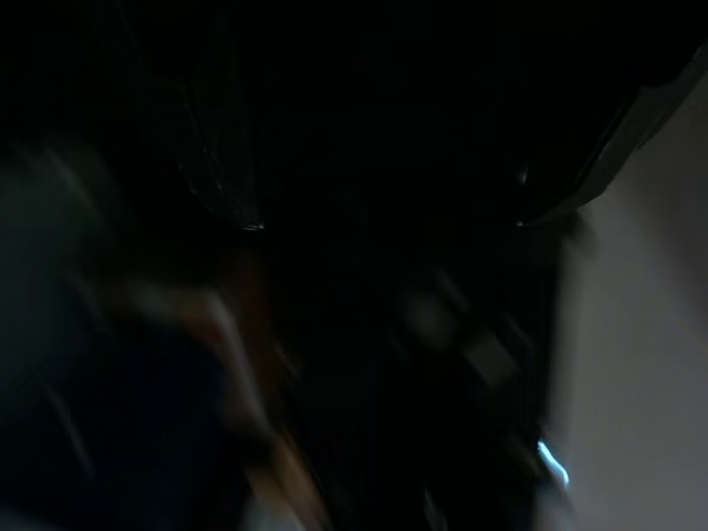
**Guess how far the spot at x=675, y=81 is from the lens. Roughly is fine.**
The camera is 6 cm from the spot at x=675, y=81.

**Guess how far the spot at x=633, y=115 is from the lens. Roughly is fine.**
The camera is 7 cm from the spot at x=633, y=115.

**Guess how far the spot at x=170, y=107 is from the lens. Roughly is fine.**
The camera is 7 cm from the spot at x=170, y=107.

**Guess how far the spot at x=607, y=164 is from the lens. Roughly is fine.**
The camera is 8 cm from the spot at x=607, y=164.

